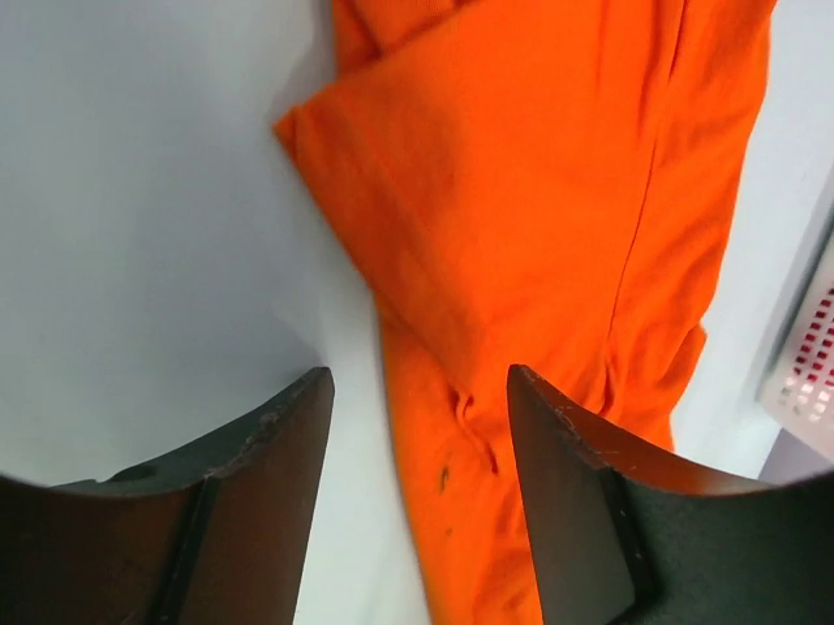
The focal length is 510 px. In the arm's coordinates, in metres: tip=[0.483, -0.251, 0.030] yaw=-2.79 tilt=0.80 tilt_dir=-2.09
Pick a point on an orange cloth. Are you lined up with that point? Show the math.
Orange cloth: at (523, 166)
Spot straight below the gripper: (381, 355)
Offset right in the image ≈ 0.053 m
Offset up in the image ≈ 0.054 m
Image right, in the arm's axes = (cos(yaw), sin(yaw)) = (cos(-2.79), sin(-2.79)) = (-0.939, -0.344)
Image up, in the arm's axes = (-sin(yaw), cos(yaw)) = (0.344, -0.939)
Move = offset right × image right + offset up × image up = 0.053 × (-0.939, -0.344) + 0.054 × (0.344, -0.939) = (-0.031, -0.069) m
Goal = tip + move = (0.483, -0.251) + (-0.031, -0.069) = (0.452, -0.320) m
Length of the move = √((-0.031)² + (-0.069)²) = 0.076 m
Lined up (within 0.02 m)? 0.076 ≥ 0.02, so no
